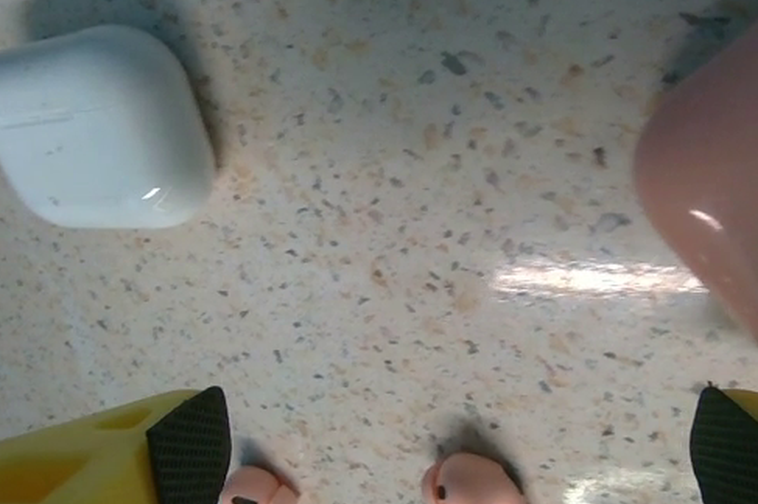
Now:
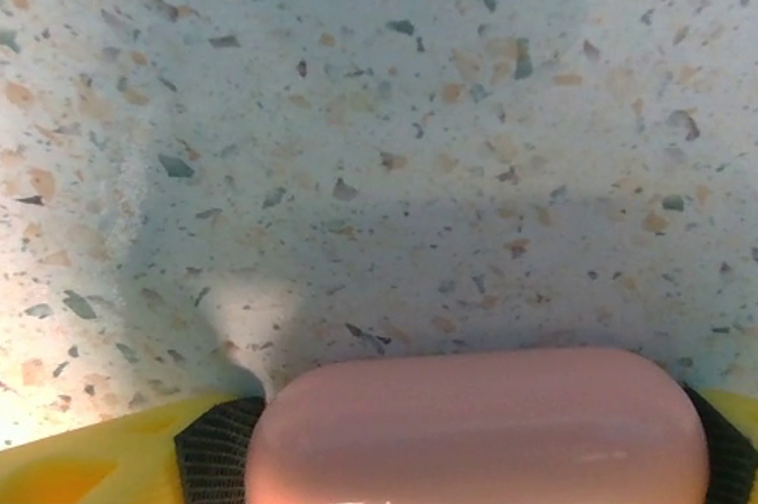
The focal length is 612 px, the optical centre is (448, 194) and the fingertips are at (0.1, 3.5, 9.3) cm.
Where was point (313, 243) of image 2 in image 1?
out of view
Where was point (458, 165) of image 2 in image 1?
out of view
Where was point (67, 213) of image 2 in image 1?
out of view
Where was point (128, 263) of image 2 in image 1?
[482, 11]
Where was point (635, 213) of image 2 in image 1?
out of view
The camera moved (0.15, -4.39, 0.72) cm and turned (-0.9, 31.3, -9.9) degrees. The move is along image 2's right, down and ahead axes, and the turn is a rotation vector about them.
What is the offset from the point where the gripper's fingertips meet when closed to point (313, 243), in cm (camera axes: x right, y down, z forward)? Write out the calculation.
Match in image 1: out of view, so can't triangulate
Depth by eye ≈ 8.1 cm
Right of the camera = (x − centre x) × depth ÷ focal length = (313 − 448) × 8.1 ÷ 612 = -1.8 cm
Down from the camera = (y − centre y) × depth ÷ focal length = (243 − 194) × 8.1 ÷ 612 = 0.6 cm
From the fingertips = (right, down, depth) − fingertips = (-1.8, 0.6, 8.1) − (0.1, 3.5, 9.3) = (-1.9, -2.9, -1.2) cm
If I closed now, would that point be between the fingertips? no
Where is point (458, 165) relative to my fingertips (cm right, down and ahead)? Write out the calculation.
Match in image 1: out of view, so can't triangulate
Depth by eye ≈ 7.7 cm
Right of the camera = (x − centre x) × depth ÷ focal length = (458 − 448) × 7.7 ÷ 612 = 0.1 cm
Down from the camera = (y − centre y) × depth ÷ focal length = (165 − 194) × 7.7 ÷ 612 = -0.4 cm
From the fingertips = (right, down, depth) − fingertips = (0.1, -0.4, 7.7) − (0.1, 3.5, 9.3) = (0.0, -3.9, -1.6) cm
If I closed now, would that point be between the fingertips? no
